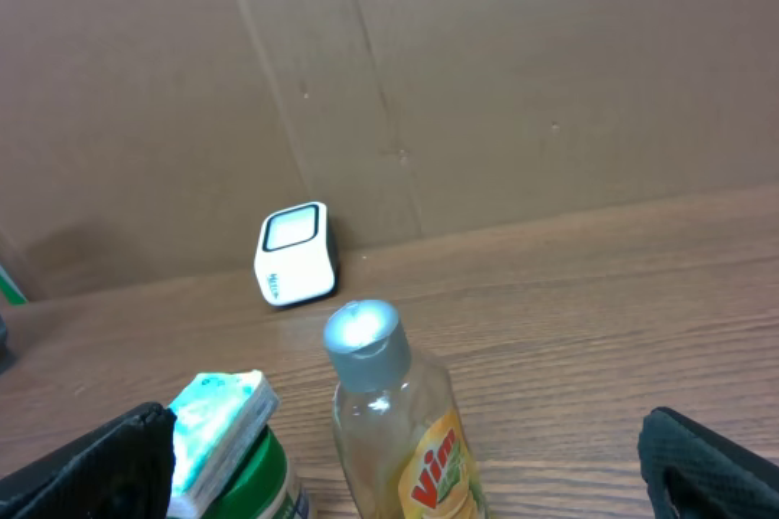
Question: What is the vertical displacement of the bottle at [400, 438] from the gripper axis in the tool frame (cm)? Roughly is fine. Positive means down.
Answer: 7

Question: If we only count the gripper's forward direction, how far is the bottle at [400, 438] from the fingertips (cm)? Roughly is fine.
Answer: 7

